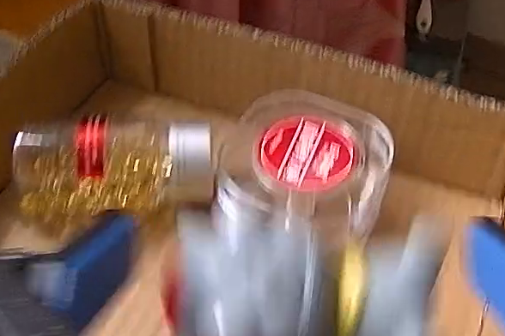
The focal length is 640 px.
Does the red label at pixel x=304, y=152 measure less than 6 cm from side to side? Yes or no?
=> yes
